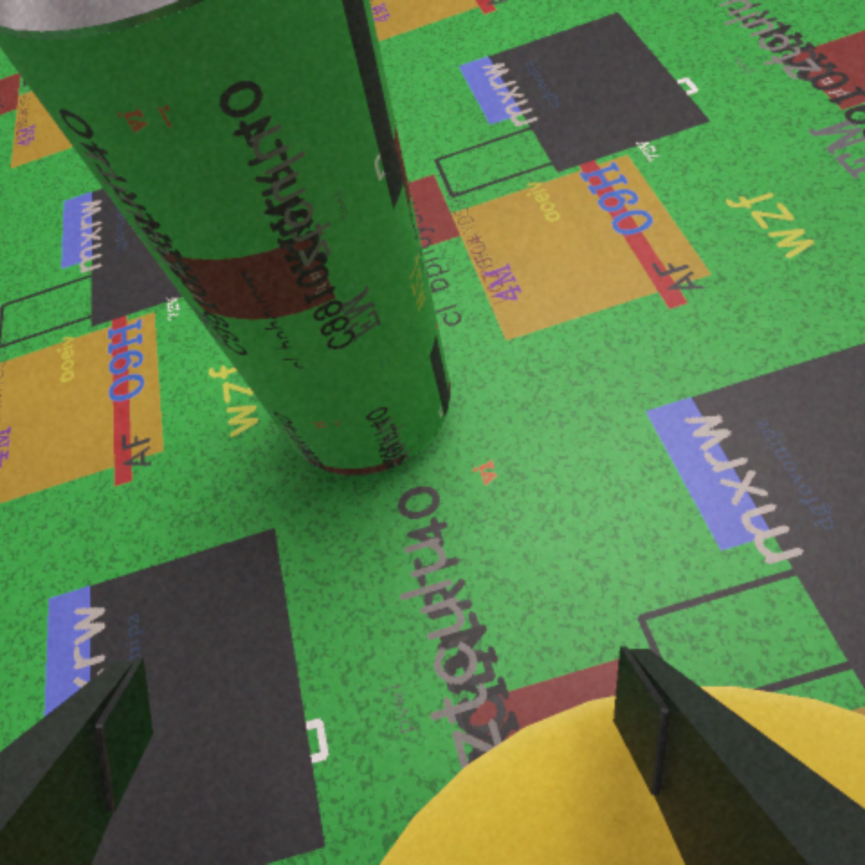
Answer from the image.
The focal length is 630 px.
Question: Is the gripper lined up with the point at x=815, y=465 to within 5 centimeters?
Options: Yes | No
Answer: No

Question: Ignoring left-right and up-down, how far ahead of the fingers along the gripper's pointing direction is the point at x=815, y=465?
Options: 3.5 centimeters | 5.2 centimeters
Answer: 5.2 centimeters

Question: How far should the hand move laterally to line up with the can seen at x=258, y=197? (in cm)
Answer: left by 1.9 centimeters

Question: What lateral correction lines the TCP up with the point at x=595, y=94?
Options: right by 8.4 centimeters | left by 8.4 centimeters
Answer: right by 8.4 centimeters

